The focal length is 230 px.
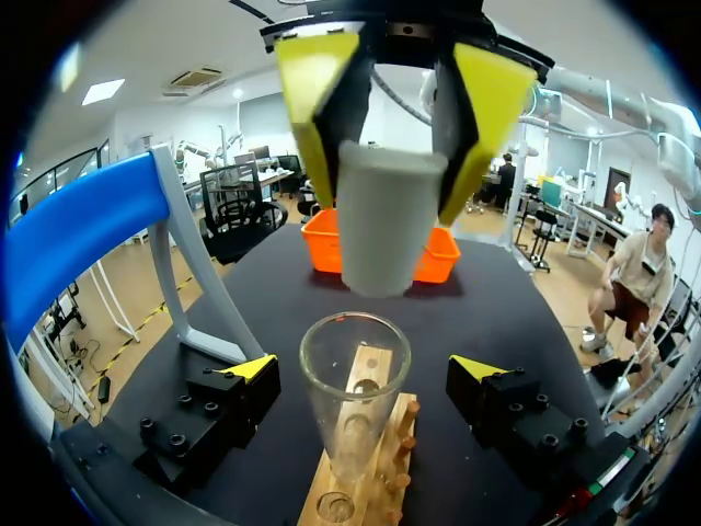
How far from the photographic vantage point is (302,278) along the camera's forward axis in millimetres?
437

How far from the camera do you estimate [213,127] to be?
3824mm

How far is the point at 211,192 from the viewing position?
1255 millimetres

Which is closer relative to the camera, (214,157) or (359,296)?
(359,296)

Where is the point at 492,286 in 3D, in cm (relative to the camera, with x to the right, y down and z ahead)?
(27.2, 2.6, 43.1)

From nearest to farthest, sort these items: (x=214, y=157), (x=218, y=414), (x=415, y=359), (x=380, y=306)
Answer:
1. (x=218, y=414)
2. (x=415, y=359)
3. (x=380, y=306)
4. (x=214, y=157)

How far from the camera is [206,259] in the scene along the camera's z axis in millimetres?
188

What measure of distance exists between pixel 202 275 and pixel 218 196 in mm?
1534

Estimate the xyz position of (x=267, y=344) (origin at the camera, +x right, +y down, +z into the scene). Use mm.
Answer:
(-131, 98, 296)

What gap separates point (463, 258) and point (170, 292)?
587 millimetres

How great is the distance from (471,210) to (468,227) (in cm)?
96.7

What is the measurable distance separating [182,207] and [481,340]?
0.407m

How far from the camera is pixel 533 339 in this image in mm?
298

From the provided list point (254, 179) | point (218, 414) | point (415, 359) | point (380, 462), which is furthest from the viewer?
point (254, 179)

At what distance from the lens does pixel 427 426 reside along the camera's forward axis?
202mm

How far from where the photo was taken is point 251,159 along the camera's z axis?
1.881m

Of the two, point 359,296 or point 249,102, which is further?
point 249,102

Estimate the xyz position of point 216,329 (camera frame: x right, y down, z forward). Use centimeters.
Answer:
(-22.8, 8.7, 30.8)

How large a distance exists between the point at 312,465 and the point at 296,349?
0.159m

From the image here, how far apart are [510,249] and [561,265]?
38.60 inches

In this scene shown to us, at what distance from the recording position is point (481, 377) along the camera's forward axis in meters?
0.086

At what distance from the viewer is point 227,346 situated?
0.266m
